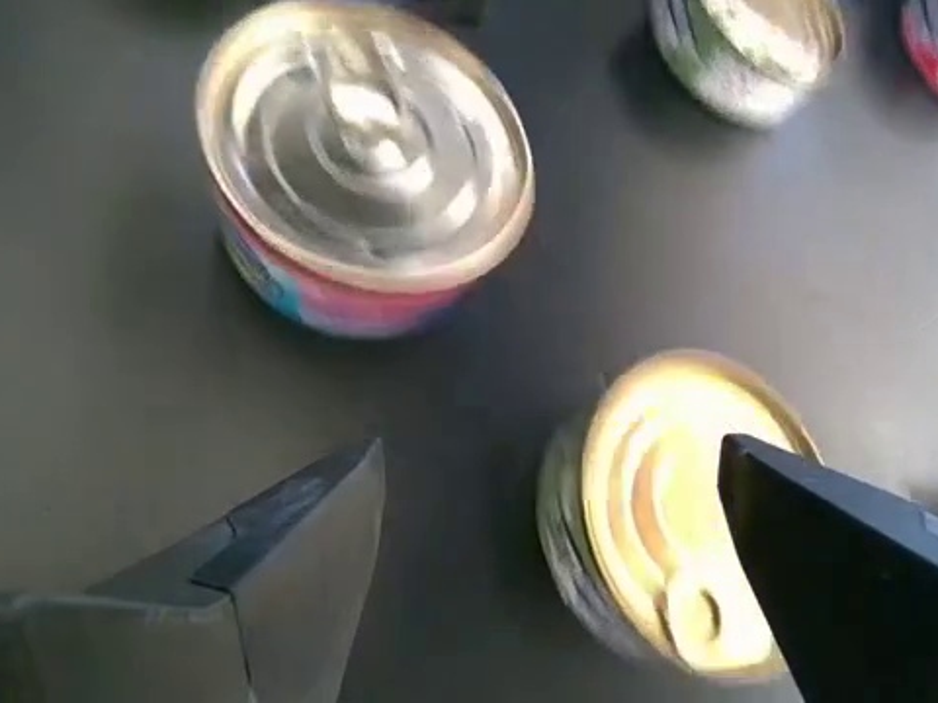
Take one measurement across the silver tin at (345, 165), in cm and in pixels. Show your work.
Physical size ≈ 8.2 cm
Opposite edges: (217, 197), (521, 122)
Size in pixels = √((521 − 217)² + (197 − 122)²) = 313 px
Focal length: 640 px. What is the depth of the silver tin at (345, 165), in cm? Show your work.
Distance from the camera = focal length × physical size ÷ size in pixels = 640 × 8.2 ÷ 313 = 16.8 cm
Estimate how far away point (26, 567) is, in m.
0.139
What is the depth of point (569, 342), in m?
0.212
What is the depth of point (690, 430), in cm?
17.5
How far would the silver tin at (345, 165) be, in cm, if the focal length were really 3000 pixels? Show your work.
Distance from the camera = focal length × physical size ÷ size in pixels = 3000 × 8.2 ÷ 313 = 78.6 cm
